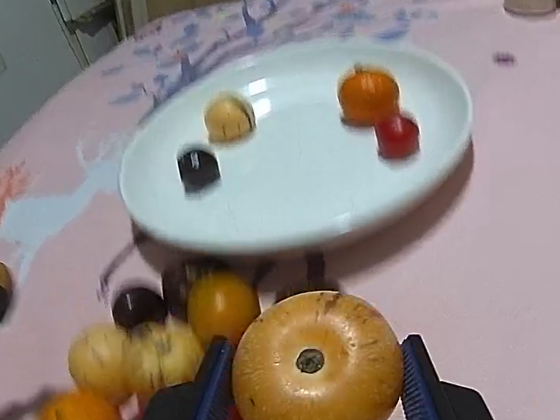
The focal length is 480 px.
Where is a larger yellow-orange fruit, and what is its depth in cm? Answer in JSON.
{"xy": [317, 365], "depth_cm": 10.7}
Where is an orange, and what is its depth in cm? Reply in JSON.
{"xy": [223, 302], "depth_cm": 22.3}
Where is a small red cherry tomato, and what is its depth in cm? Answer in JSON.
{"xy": [399, 131], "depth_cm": 30.3}
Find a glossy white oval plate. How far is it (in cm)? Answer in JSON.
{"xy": [309, 180], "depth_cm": 32.0}
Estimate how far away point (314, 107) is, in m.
0.390
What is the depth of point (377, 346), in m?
0.109
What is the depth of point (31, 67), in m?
1.314
